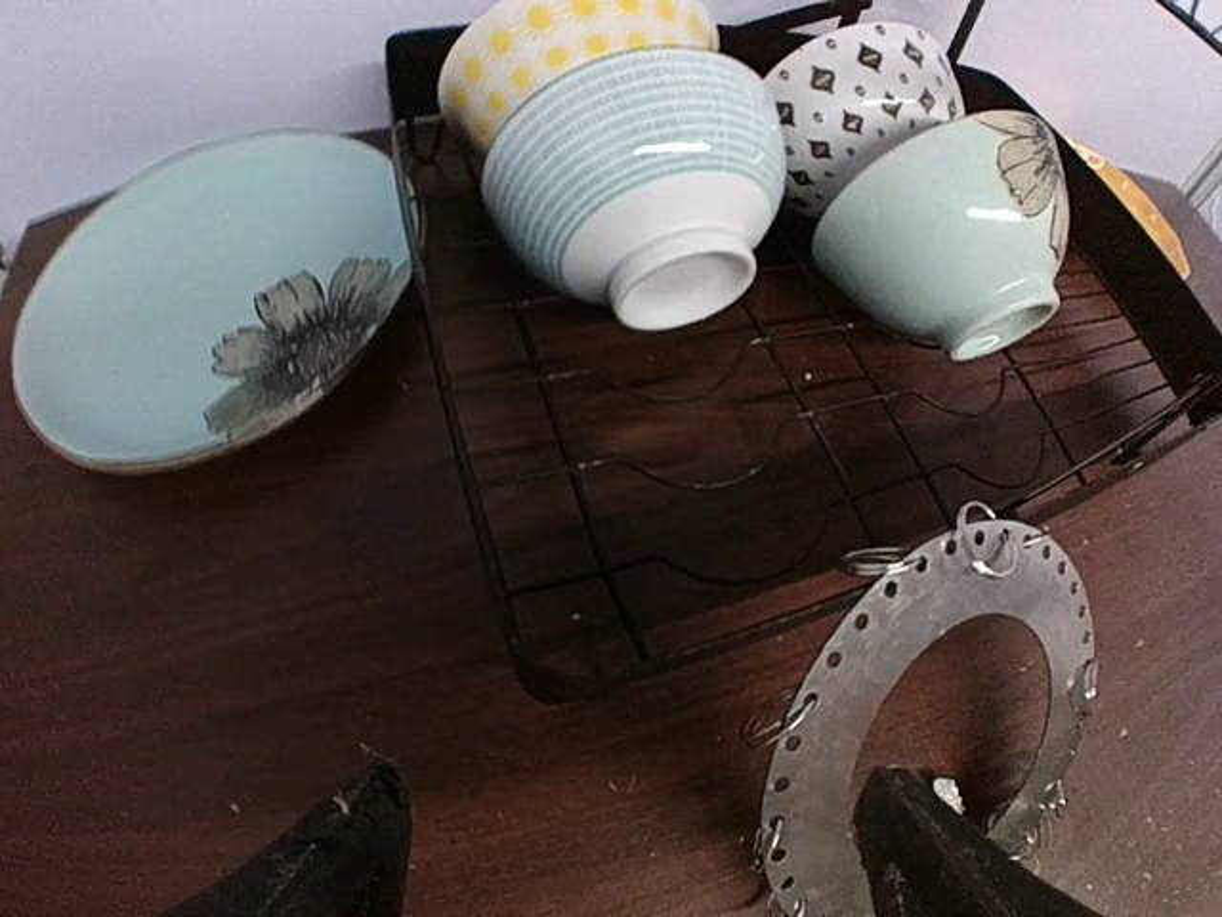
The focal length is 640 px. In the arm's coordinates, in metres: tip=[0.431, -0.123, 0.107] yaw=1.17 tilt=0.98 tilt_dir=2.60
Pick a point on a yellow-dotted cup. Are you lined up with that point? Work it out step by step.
Yellow-dotted cup: pixel (524, 42)
Where the gripper would land if lowered straight down: (575, 810)
Error right in the image ≈ -0.040 m
Error up in the image ≈ 0.219 m
Image right, in the arm's axes = (cos(yaw), sin(yaw)) = (cos(1.17), sin(1.17)) = (0.390, 0.921)
Image up, in the arm's axes = (-sin(yaw), cos(yaw)) = (-0.921, 0.390)
Move = error right · image right + error up · image up = -0.040 · (0.390, 0.921) + 0.219 · (-0.921, 0.390) = (-0.217, 0.049) m
Goal = tip + move = (0.431, -0.123) + (-0.217, 0.049) = (0.214, -0.074) m
Length of the move = √((-0.217)² + 0.049²) = 0.222 m
Lined up (within 0.02 m)? 0.222 ≥ 0.02, so no
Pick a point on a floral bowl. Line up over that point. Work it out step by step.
Floral bowl: pixel (944, 239)
Where the gripper would land if lowered straight down: (575, 810)
Error right in the image ≈ 0.110 m
Error up in the image ≈ 0.168 m
Image right, in the arm's axes = (cos(yaw), sin(yaw)) = (cos(1.17), sin(1.17)) = (0.390, 0.921)
Image up, in the arm's axes = (-sin(yaw), cos(yaw)) = (-0.921, 0.390)
Move = error right · image right + error up · image up = 0.110 · (0.390, 0.921) + 0.168 · (-0.921, 0.390) = (-0.112, 0.167) m
Goal = tip + move = (0.431, -0.123) + (-0.112, 0.167) = (0.319, 0.044) m
Length of the move = √((-0.112)² + 0.167²) = 0.201 m
Lined up to begin with (within 0.02 m)? 0.201 ≥ 0.02, so no
